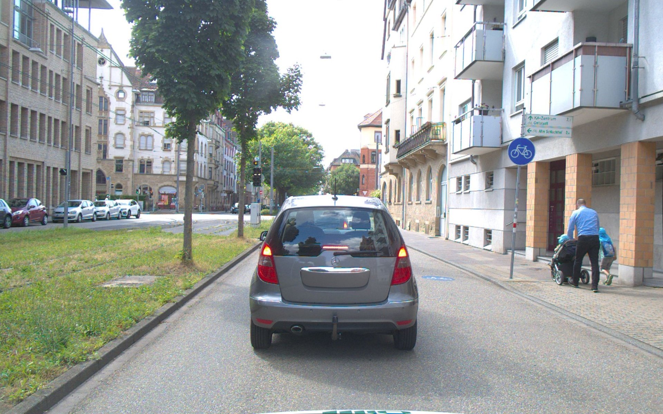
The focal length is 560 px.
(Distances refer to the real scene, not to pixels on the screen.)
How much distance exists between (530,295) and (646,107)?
433cm

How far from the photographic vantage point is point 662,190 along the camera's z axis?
12.6m

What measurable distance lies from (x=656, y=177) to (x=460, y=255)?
6760 millimetres

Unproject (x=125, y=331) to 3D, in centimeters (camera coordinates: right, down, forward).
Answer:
(-237, 137, 626)

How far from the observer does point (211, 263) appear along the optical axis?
41.4 ft

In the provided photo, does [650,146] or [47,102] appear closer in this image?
[650,146]

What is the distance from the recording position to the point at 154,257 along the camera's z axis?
14.1m

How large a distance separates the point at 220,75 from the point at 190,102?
1.32m

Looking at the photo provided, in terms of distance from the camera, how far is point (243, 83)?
65.9 feet

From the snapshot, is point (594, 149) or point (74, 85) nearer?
point (594, 149)

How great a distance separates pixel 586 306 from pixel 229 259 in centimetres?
838

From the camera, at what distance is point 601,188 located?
15.3 meters

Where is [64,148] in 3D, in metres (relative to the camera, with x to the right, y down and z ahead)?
(-21.58, -4.19, 44.11)

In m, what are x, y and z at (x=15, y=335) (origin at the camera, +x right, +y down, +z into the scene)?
(-3.37, 1.32, 5.85)

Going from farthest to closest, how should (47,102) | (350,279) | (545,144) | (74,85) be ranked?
(74,85)
(47,102)
(545,144)
(350,279)

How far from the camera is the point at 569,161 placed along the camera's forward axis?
46.9 ft

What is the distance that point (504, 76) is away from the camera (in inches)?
761

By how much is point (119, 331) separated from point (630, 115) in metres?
10.6

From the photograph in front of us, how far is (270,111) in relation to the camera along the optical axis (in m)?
20.7

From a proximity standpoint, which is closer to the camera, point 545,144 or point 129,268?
point 129,268

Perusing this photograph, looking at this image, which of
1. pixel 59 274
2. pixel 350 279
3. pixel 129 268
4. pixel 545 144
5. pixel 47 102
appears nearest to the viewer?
pixel 350 279

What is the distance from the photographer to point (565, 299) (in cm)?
995

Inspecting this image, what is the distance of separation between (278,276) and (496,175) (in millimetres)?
15914
